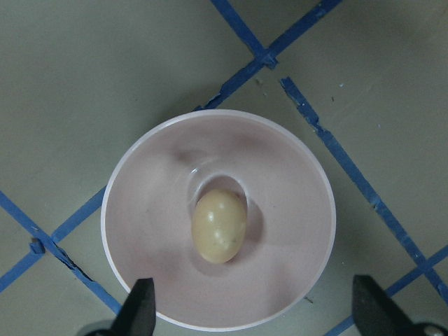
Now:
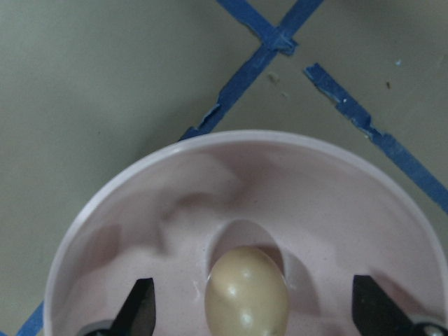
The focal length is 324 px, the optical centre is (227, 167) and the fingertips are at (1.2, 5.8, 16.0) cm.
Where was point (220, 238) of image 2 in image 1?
[207, 183]
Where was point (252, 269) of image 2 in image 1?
[225, 203]
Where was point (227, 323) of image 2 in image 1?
[204, 234]
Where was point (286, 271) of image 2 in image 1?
[248, 212]
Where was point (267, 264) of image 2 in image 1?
[236, 201]
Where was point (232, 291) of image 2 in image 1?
[210, 216]
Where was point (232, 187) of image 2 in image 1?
[220, 150]
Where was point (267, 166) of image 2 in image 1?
[245, 138]
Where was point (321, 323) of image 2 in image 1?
[265, 248]
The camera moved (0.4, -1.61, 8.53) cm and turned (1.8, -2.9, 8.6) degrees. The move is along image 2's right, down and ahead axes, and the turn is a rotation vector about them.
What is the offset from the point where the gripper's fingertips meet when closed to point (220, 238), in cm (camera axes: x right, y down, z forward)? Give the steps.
Match in image 1: (207, 183)
Lens distortion: small
Corrected for the turn = (207, 183) rotated by (-1.8, 2.9, -8.6) degrees = (227, 195)
Shift in y = 195 - 238 = -43 px
Pixels from centre = 195 - 167 = 28 px
Depth = (focal length × move down - pixels from centre × move ahead) / shift = (324 × (-1.61) - 28 × 8.53) / (-43) = (-521.64 - 238.84) / (-43) = -760.48 / (-43) = 17.7 cm
Right of the camera = (x - centre x) × depth / focal length = (220 - 227) × 17.7 / 324 = -0.4 cm
Down from the camera = (y - centre y) × depth / focal length = (238 - 167) × 17.7 / 324 = 3.9 cm
Offset = (right, down, depth) - fingertips = (-0.4, 3.9, 17.7) - (1.2, 5.8, 16.0) = (-1.6, -1.9, 1.7) cm
Between the fingers? no
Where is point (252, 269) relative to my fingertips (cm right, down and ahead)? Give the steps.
Match in image 1: (225, 203)
Lens distortion: small
Corrected for the turn = (225, 203) rotated by (-1.8, 2.9, -8.6) degrees = (248, 212)
Shift in y = 212 - 269 = -57 px
Pixels from centre = 212 - 167 = 45 px
Depth = (focal length × move down - pixels from centre × move ahead) / shift = (324 × (-1.61) - 45 × 8.53) / (-57) = (-521.64 - 383.85) / (-57) = -905.49 / (-57) = 15.9 cm
Right of the camera = (x - centre x) × depth / focal length = (252 - 227) × 15.9 / 324 = 1.2 cm
Down from the camera = (y - centre y) × depth / focal length = (269 - 167) × 15.9 / 324 = 5.0 cm
Offset = (right, down, depth) - fingertips = (1.2, 5.0, 15.9) - (1.2, 5.8, 16.0) = (0.0, -0.8, -0.1) cm
Between the fingers? yes
